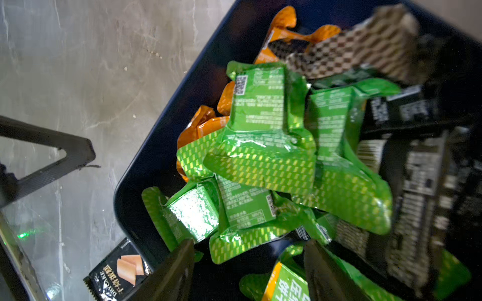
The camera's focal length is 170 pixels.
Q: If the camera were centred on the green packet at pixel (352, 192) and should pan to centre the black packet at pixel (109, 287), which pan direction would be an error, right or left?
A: right
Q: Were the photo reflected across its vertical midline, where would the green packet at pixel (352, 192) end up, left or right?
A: left
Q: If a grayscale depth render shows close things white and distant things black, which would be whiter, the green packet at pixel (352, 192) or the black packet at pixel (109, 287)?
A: the green packet
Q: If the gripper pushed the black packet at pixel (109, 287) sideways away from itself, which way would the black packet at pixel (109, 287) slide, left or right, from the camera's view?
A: left
